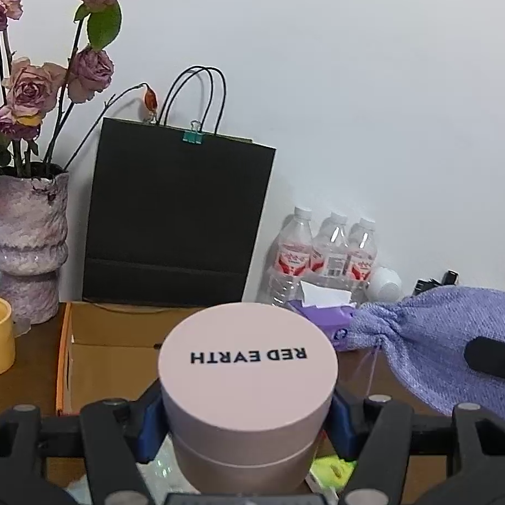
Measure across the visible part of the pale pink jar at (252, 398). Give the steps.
Actual size ≈ 4.6 cm
Opposite edges: (162, 398), (331, 398)
Size in the image = 331 − 162 = 169 px
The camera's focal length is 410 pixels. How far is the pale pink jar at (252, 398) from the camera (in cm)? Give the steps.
Depth = focal length × actual size ÷ size in the image = 410 × 4.6 ÷ 169 = 11.2 cm
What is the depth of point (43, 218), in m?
0.53
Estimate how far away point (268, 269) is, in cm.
79.0
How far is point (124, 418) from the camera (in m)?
0.10
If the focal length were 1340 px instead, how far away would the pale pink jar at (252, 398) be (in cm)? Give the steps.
Depth = focal length × actual size ÷ size in the image = 1340 × 4.6 ÷ 169 = 36.5 cm
